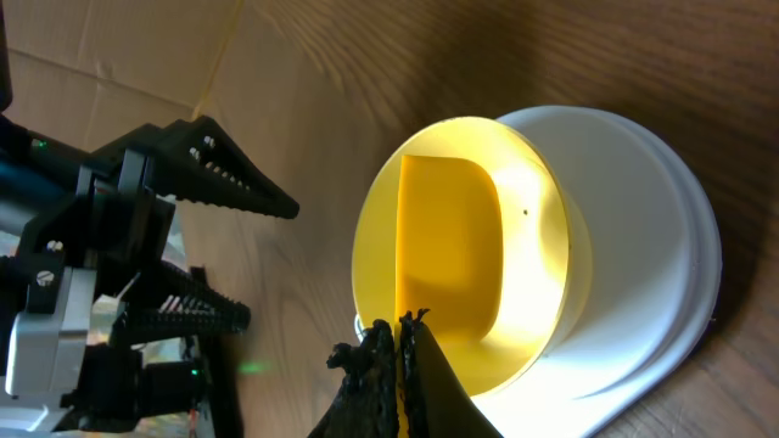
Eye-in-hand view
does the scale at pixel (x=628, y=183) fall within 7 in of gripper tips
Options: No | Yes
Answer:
Yes
